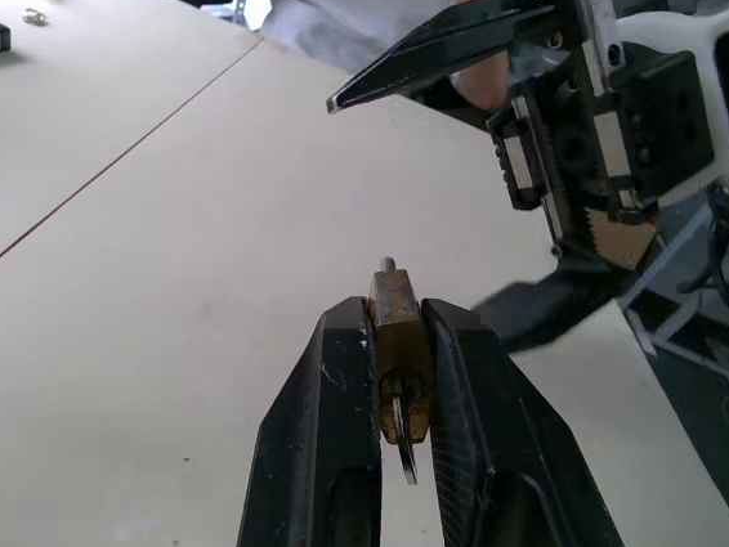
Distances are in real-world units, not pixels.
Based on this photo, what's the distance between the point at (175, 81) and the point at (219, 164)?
I get 12.4 centimetres.
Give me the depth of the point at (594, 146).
Around 15.3 centimetres.
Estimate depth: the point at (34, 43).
Maybe 37.7 centimetres.
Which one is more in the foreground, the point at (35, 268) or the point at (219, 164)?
Closer: the point at (35, 268)
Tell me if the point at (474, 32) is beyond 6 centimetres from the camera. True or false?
true
